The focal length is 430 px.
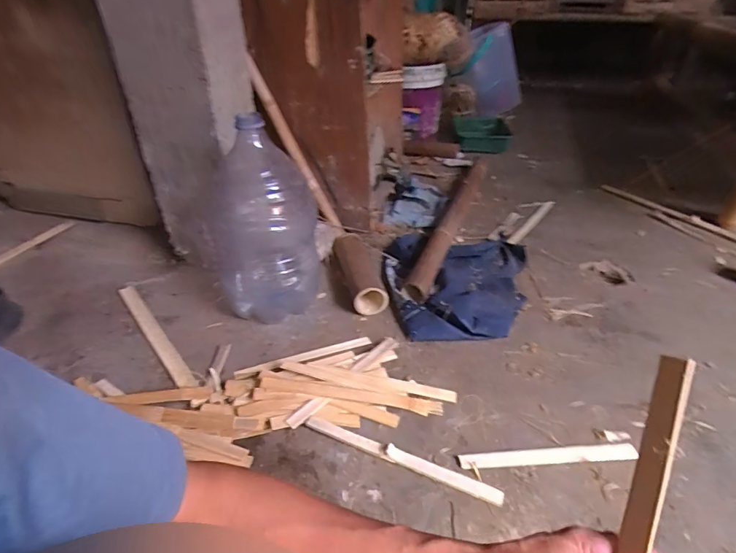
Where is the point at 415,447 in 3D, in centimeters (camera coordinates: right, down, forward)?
(8.4, 30.2, 76.2)

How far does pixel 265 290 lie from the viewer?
1.10m

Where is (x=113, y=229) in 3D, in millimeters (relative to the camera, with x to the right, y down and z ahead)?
(-867, -159, 1450)

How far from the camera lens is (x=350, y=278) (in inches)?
46.77

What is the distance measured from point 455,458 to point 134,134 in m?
1.17

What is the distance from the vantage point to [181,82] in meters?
1.05

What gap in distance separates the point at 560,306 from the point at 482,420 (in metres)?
0.43

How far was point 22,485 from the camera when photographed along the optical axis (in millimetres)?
228

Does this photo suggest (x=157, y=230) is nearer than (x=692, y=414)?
No

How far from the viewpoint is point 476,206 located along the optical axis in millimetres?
1490

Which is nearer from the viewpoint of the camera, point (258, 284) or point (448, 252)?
point (258, 284)

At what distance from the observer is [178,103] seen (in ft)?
3.60

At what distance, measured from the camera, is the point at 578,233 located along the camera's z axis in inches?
52.73

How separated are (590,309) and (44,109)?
1695mm

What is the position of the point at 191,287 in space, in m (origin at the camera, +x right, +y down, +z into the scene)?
(-0.501, 0.032, 1.211)

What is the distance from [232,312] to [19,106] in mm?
1019

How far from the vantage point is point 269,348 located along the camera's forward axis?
99.3 cm

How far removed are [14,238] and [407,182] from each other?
1.48 m

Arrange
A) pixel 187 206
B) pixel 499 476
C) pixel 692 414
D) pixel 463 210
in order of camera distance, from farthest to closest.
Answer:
1. pixel 463 210
2. pixel 187 206
3. pixel 692 414
4. pixel 499 476

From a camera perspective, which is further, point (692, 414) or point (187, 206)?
point (187, 206)

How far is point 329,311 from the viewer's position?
3.590 feet

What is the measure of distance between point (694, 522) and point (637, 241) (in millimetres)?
839

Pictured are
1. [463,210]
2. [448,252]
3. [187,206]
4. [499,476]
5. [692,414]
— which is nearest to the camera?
[499,476]
